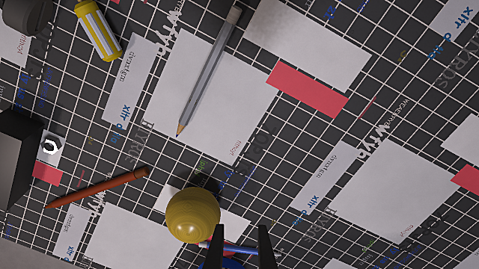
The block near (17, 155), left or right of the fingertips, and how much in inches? Left 8.3 inches
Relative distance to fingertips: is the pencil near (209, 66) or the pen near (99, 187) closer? The pencil
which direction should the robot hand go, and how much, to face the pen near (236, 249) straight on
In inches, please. Left 0.3 inches, then down 6.8 inches
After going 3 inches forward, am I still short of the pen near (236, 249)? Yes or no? Yes
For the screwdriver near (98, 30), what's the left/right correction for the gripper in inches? Left 4.7 inches
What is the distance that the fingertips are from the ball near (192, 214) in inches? Approximately 6.2 inches
